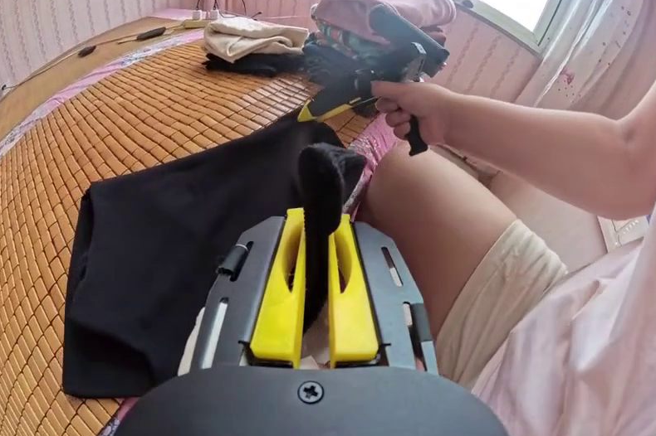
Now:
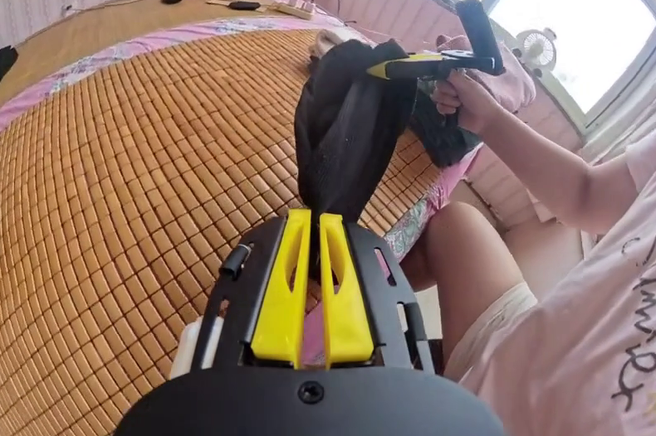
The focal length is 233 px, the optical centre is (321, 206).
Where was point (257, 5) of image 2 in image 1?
[163, 29]
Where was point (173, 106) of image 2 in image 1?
[76, 144]
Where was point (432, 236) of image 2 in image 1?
[369, 194]
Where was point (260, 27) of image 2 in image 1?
[164, 48]
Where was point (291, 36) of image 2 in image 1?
[194, 45]
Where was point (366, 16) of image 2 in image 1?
[282, 10]
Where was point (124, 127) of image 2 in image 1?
[37, 176]
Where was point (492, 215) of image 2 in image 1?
[470, 167]
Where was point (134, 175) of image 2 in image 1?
[41, 216]
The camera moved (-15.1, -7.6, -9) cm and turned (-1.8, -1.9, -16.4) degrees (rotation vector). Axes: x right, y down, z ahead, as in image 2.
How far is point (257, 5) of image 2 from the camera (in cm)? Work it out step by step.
In image 1: (163, 29)
Lens distortion: too large to triangulate
Depth by eye ≈ 82.9 cm
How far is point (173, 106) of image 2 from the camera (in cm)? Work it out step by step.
In image 1: (76, 144)
Lens distortion: too large to triangulate
Depth by eye ≈ 43.1 cm
